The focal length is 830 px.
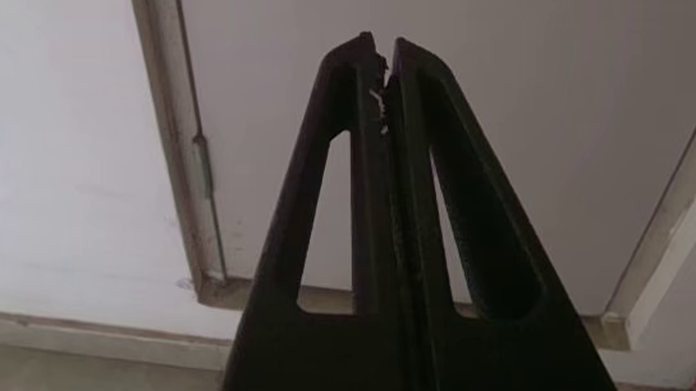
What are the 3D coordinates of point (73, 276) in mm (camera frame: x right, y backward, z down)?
(-359, -1080, 104)

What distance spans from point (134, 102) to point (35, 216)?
0.879 feet

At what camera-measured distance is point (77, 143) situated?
85.7cm

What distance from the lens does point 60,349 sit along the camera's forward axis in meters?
1.225

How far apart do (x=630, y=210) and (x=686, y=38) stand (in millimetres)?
248

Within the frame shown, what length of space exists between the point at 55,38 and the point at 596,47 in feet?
1.589

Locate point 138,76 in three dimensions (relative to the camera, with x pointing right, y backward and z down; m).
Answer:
(-0.199, -0.767, -0.113)

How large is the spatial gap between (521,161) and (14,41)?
0.508m

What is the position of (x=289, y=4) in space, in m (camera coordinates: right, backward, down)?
(-0.053, -0.721, -0.169)

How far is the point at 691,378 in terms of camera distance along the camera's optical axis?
1104mm

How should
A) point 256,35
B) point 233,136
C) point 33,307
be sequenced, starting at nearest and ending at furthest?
point 256,35
point 233,136
point 33,307

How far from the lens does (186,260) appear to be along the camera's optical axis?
1.020 metres

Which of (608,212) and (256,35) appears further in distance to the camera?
(608,212)

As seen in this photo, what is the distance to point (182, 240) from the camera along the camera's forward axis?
38.94 inches

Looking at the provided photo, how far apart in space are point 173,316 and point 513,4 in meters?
0.663

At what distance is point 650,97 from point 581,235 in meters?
0.227

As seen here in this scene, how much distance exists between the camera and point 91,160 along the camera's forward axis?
87.9 centimetres

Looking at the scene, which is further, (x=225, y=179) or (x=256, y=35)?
(x=225, y=179)

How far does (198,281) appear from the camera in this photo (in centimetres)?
107.7

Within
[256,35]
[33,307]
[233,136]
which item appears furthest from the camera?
[33,307]

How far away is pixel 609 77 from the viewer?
75.7 centimetres

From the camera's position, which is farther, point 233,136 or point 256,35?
point 233,136

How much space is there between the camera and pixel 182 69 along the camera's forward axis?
2.629 feet
